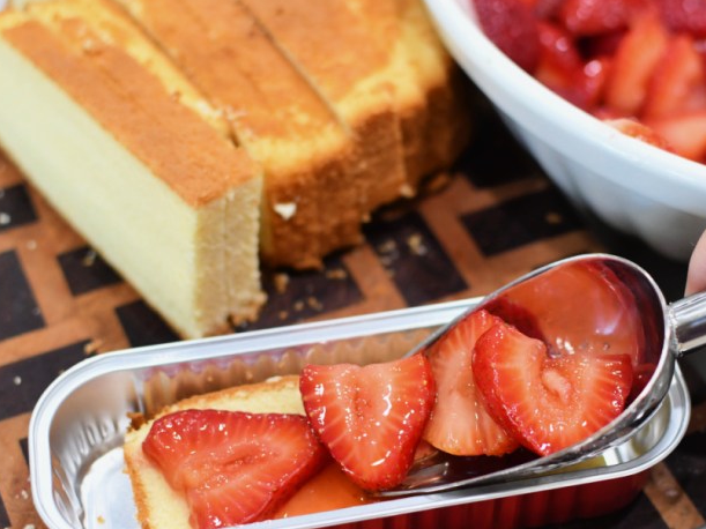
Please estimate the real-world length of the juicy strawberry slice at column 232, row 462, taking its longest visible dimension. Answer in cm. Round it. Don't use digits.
Four centimetres.
